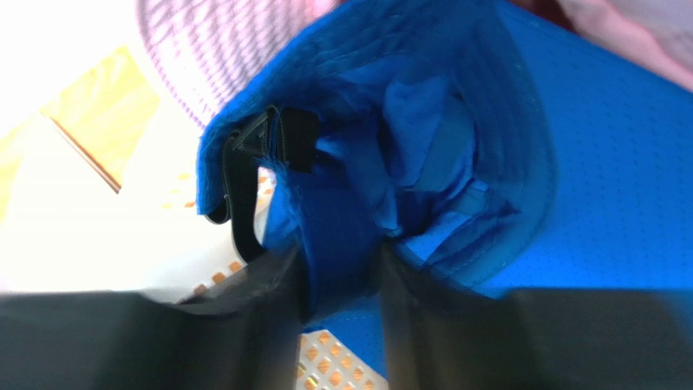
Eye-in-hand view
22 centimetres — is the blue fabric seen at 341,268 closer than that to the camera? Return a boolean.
true

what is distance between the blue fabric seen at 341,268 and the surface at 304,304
2 centimetres

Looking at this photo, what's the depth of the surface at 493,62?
11 centimetres

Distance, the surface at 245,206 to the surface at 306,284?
5 centimetres

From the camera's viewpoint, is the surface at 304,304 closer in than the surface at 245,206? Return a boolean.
true

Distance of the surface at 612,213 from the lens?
12 centimetres

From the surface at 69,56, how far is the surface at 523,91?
33 centimetres

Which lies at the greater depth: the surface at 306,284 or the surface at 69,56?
the surface at 69,56

